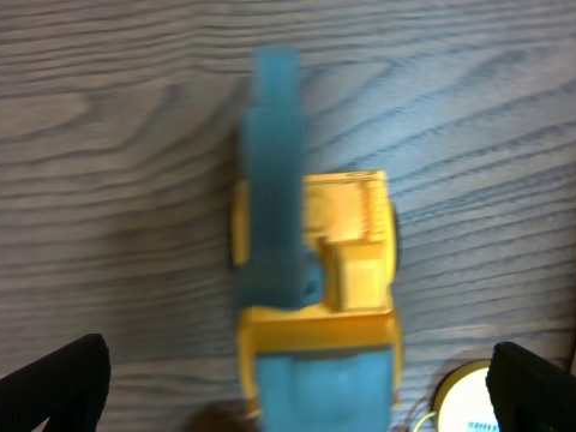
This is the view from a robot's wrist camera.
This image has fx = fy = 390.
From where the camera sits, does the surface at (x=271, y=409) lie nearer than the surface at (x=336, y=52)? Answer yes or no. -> Yes
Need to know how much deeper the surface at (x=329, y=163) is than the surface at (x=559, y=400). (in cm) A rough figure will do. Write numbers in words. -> Ten centimetres
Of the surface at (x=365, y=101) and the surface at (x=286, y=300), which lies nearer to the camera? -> The surface at (x=286, y=300)
